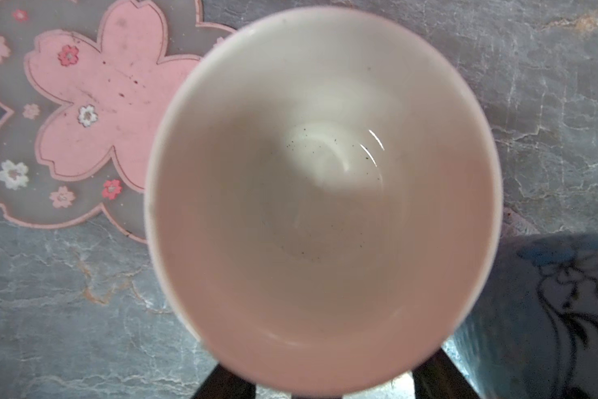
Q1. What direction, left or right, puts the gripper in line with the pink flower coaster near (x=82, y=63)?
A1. It's left for the pink flower coaster near (x=82, y=63).

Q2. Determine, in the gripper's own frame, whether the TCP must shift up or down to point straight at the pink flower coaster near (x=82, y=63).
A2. It's up in the gripper's frame.

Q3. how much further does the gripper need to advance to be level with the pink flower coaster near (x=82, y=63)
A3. That'd be 4.0 in.

